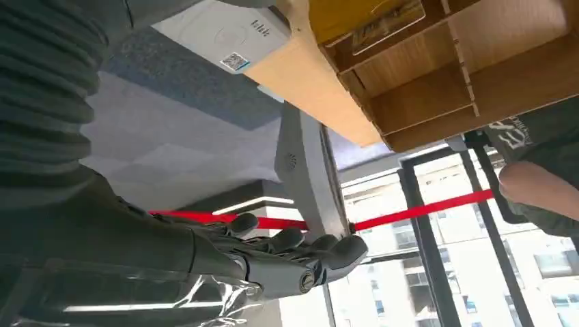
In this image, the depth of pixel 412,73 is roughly 33.0 centimetres.
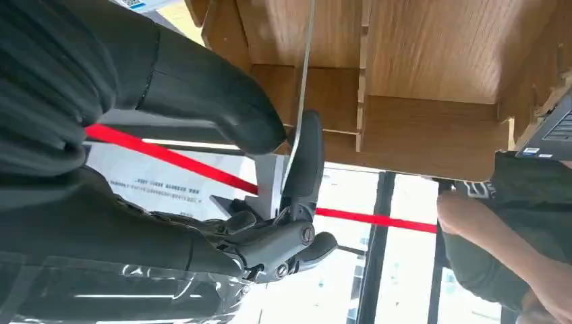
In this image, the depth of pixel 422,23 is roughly 18.6 centimetres.
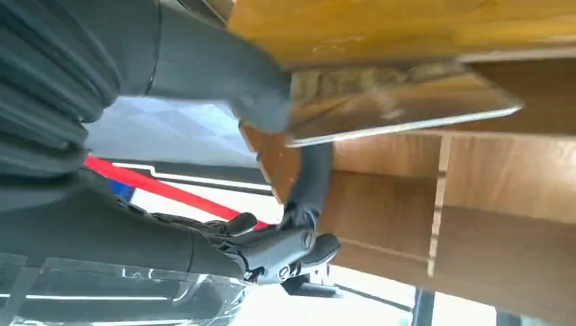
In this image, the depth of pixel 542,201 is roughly 18.5 centimetres.
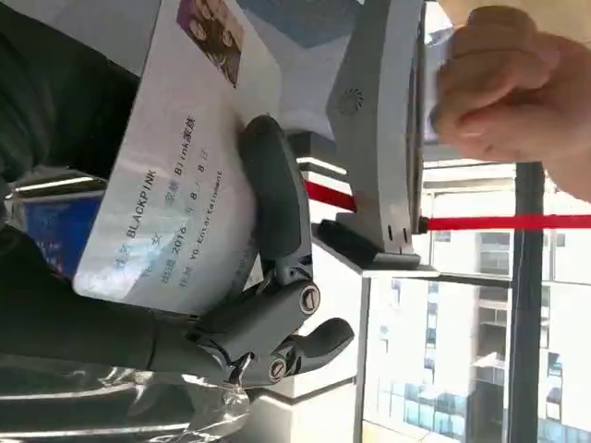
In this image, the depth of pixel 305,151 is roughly 331.7 centimetres.
